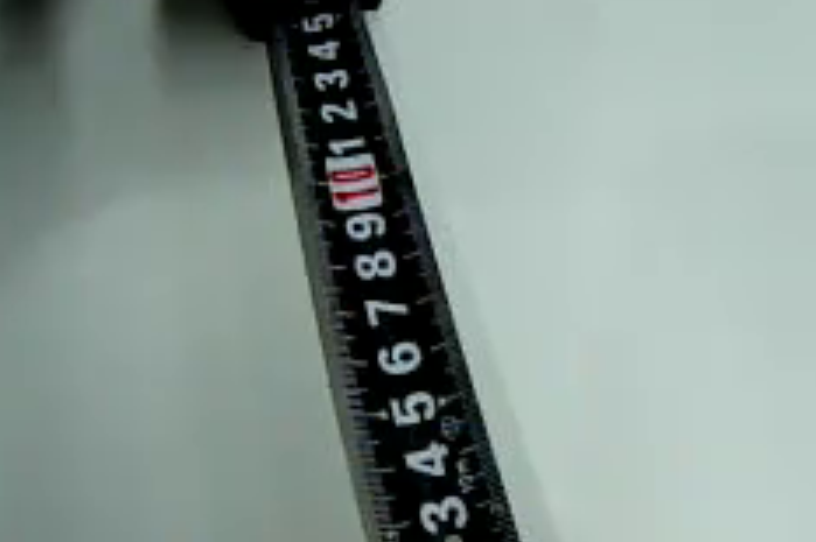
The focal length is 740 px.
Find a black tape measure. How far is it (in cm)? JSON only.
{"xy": [436, 508], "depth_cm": 11.4}
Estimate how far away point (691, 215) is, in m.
0.155
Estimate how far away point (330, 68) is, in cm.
15.9
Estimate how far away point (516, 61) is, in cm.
17.3
